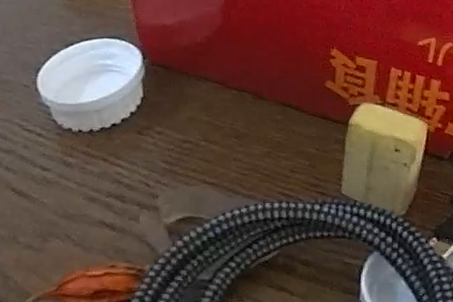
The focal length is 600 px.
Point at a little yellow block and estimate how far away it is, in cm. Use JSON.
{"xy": [384, 138], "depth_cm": 16.8}
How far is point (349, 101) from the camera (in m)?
0.21
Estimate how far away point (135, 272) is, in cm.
15.9
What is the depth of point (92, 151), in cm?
20.7
